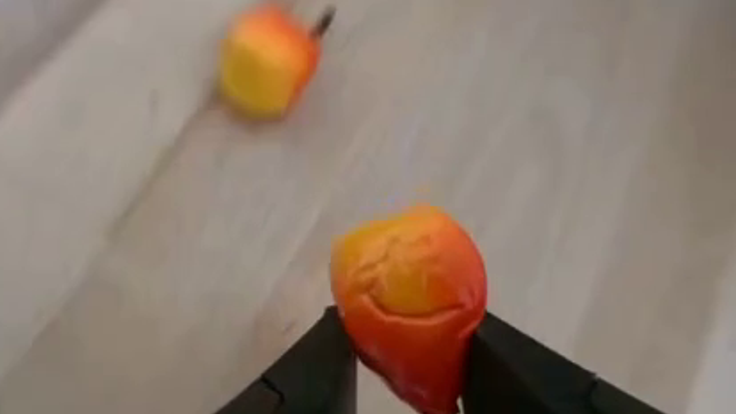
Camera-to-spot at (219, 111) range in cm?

About 18.4 centimetres

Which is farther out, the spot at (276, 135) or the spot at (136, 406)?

The spot at (276, 135)

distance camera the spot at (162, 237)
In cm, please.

About 16.6 centimetres

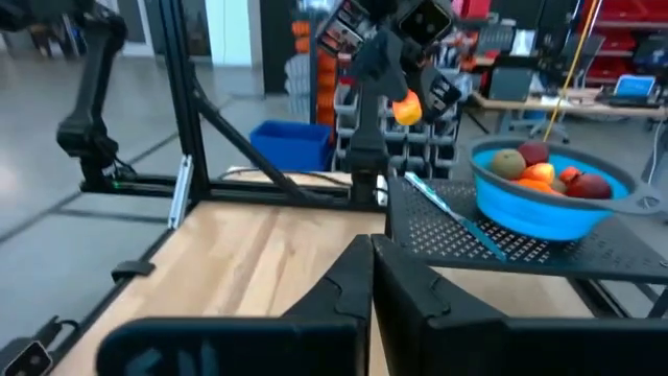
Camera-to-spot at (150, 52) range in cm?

About 488.8 centimetres

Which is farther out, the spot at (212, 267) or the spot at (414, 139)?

The spot at (414, 139)

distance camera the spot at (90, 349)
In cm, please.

About 42.3 centimetres

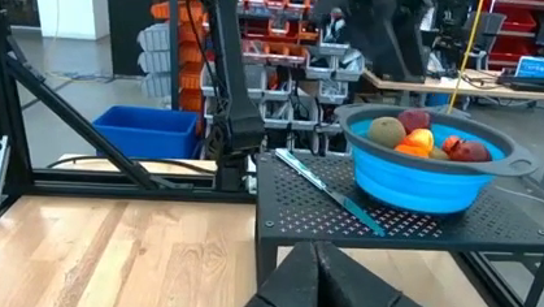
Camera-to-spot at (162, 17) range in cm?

About 274.1 centimetres

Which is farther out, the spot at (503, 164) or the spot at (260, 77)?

The spot at (260, 77)

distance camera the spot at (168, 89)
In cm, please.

About 282.3 centimetres

